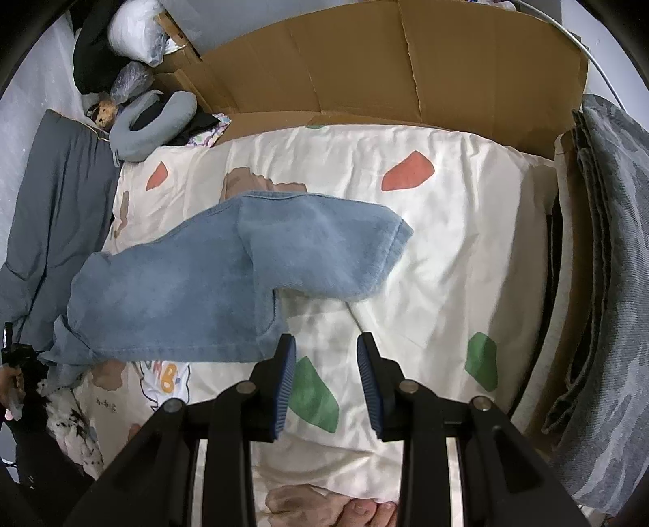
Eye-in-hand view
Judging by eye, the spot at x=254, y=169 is 38.1cm from the camera.
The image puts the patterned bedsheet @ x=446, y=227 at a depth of 23.8cm.
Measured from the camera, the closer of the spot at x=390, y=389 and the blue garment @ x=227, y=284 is the spot at x=390, y=389.
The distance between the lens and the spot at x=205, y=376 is 26.8cm.
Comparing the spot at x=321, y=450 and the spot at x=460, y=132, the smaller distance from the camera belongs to the spot at x=321, y=450.
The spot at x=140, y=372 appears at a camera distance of 31.0cm.
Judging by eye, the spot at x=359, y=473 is 17.5cm from the camera.
